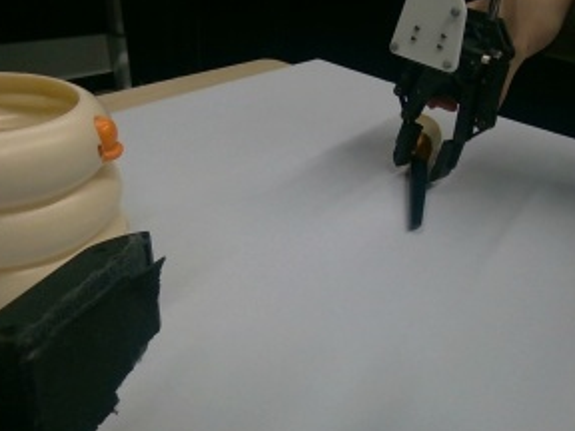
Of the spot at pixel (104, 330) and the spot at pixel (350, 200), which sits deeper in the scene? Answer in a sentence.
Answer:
Of the two, the spot at pixel (104, 330) and the spot at pixel (350, 200), the farther is the spot at pixel (350, 200).
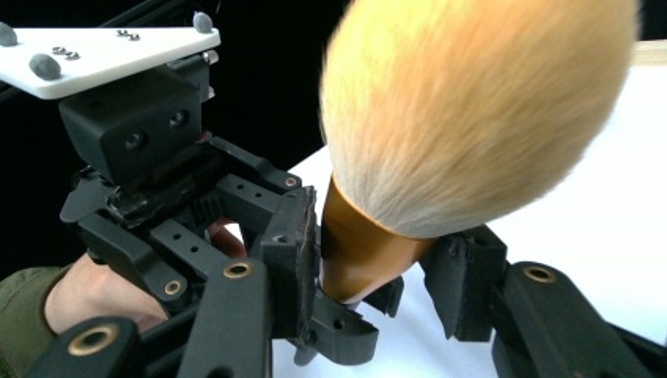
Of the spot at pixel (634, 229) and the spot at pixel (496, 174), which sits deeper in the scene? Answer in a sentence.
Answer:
Of the two, the spot at pixel (634, 229) and the spot at pixel (496, 174), the farther is the spot at pixel (634, 229).
